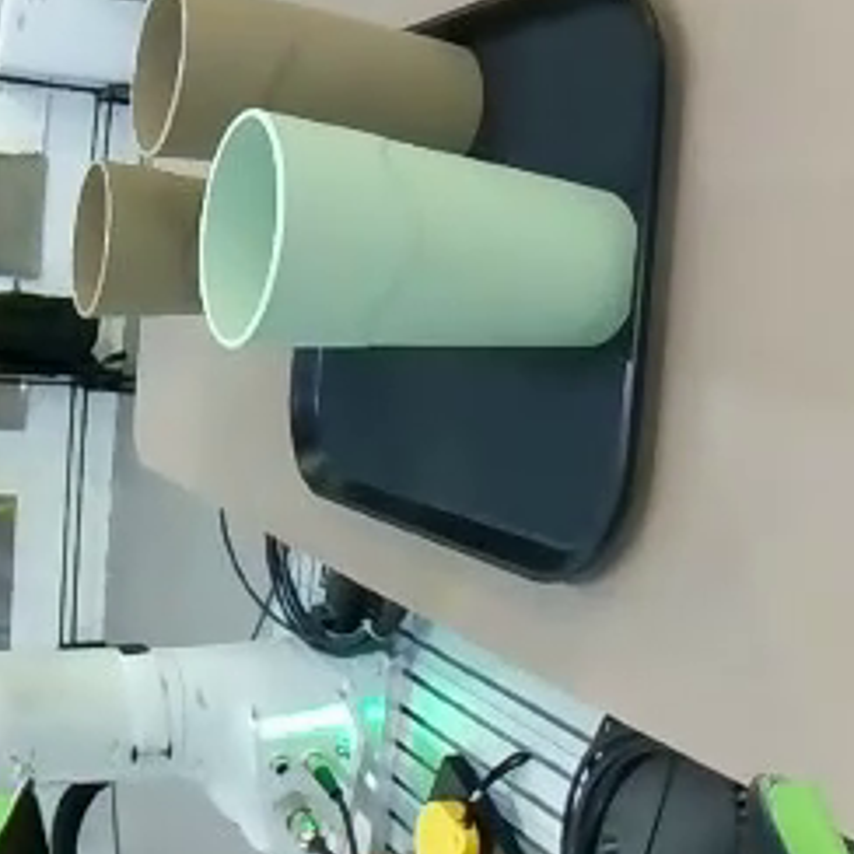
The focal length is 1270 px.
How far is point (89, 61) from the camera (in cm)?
410.5
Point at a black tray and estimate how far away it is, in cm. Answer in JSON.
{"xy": [484, 449], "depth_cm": 60.1}
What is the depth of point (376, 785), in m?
0.991
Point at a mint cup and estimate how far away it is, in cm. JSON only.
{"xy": [344, 239], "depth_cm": 42.5}
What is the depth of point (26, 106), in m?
4.184
